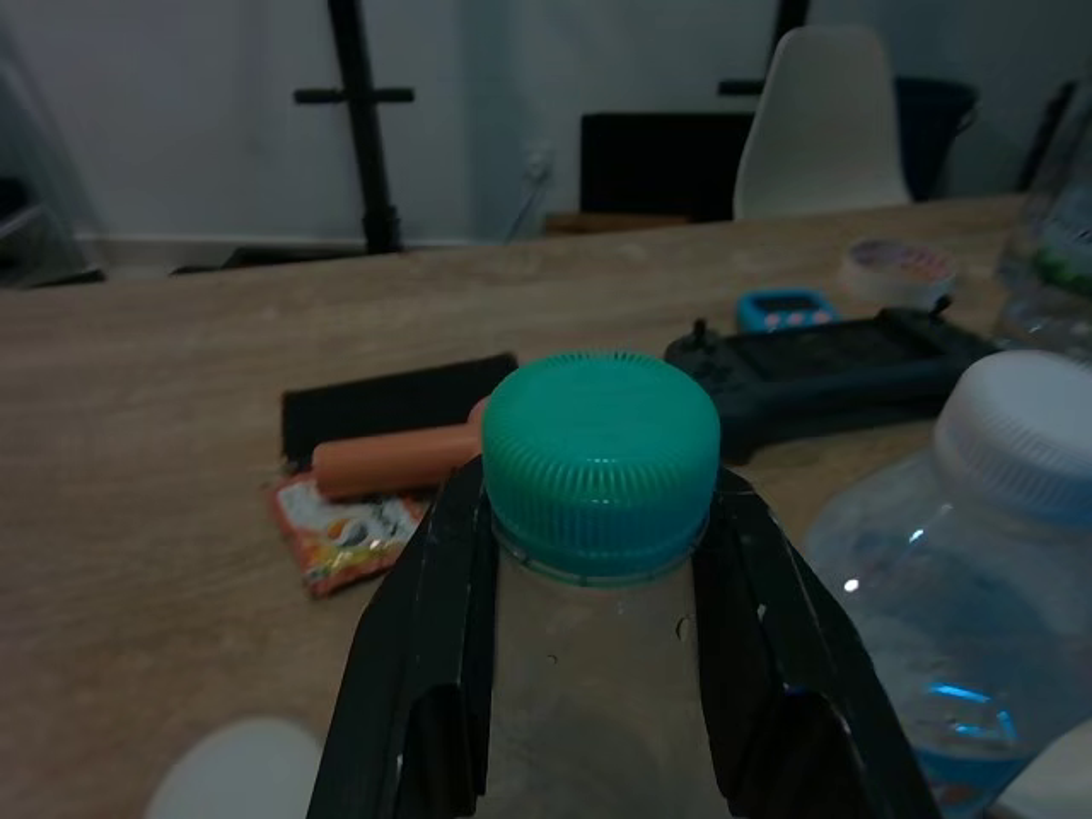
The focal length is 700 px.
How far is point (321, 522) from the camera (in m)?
0.36
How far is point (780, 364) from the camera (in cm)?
41.2
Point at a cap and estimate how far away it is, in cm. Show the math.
Pixel: (598, 454)
Edges: (483, 469), (719, 469)
Apparent span = 719 − 483 = 236 px
Physical span ≈ 2.7 cm
Distance from the camera = focal length × physical span / apparent span = 700 × 2.7 / 236 = 8.0 cm
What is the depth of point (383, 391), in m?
0.44
